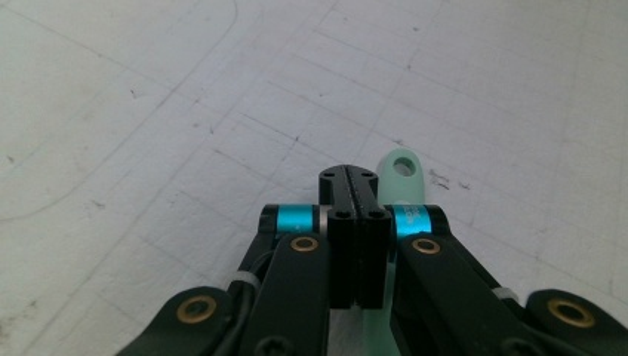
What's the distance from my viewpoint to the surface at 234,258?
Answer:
Somewhere near 10.4 centimeters.
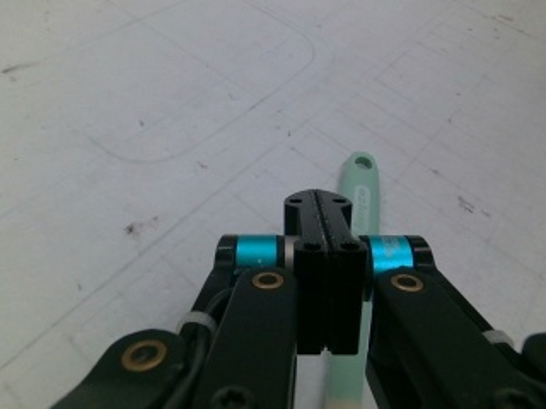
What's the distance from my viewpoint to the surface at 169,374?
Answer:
Somewhere near 5.0 centimeters.
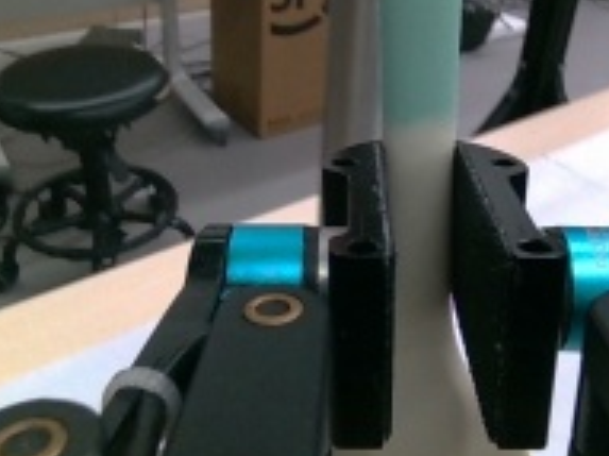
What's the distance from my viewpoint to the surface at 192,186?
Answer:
Somewhere near 175.4 centimeters.
